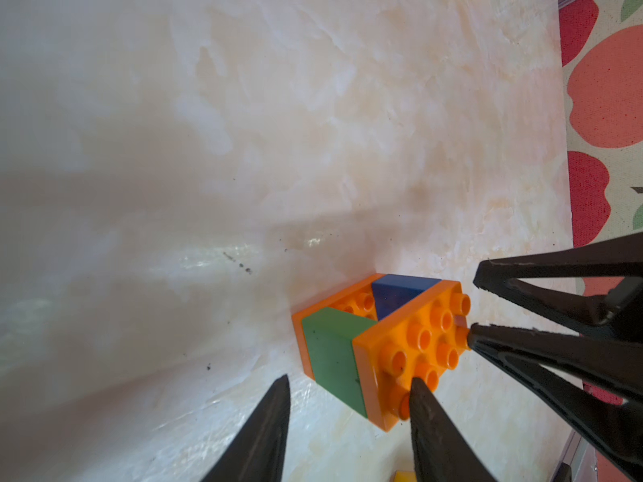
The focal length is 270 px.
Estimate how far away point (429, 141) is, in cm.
21.9
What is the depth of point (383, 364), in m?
0.095
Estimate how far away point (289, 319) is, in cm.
13.6
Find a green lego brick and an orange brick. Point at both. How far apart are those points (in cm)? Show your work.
Green lego brick: pixel (334, 327), depth ≈ 11.4 cm
Orange brick: pixel (414, 344), depth ≈ 10.3 cm
Gap in the image plane ≈ 3.1 cm
Depth gap = 11.4 − 10.3 = 1.1 cm
Distance = √(gap in the image plane² + depth gap²) = √(3.1² + 1.1²) = 3.3 cm
